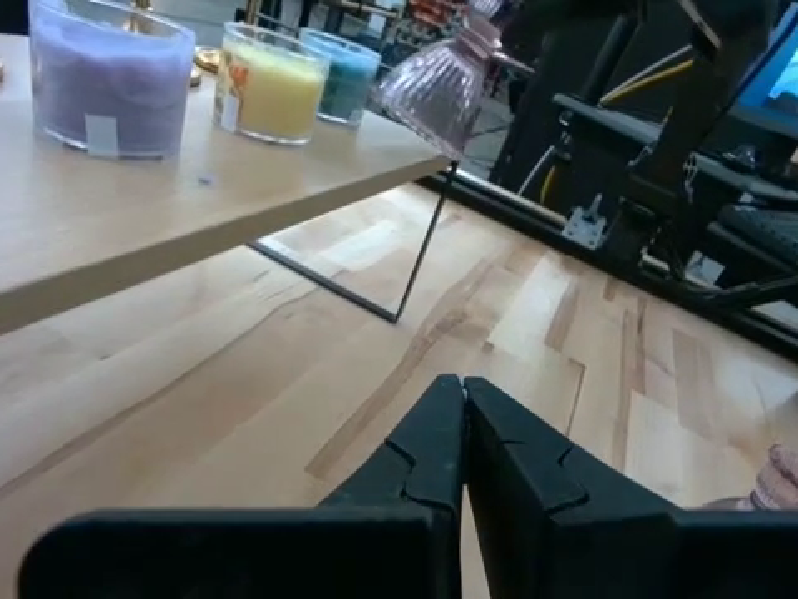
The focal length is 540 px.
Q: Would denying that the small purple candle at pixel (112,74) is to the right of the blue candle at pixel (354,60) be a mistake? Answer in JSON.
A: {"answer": "no"}
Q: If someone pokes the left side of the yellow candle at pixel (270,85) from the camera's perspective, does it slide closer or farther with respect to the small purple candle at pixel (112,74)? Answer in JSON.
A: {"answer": "farther"}
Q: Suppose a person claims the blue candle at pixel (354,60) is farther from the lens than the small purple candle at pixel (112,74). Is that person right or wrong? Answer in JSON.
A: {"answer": "right"}
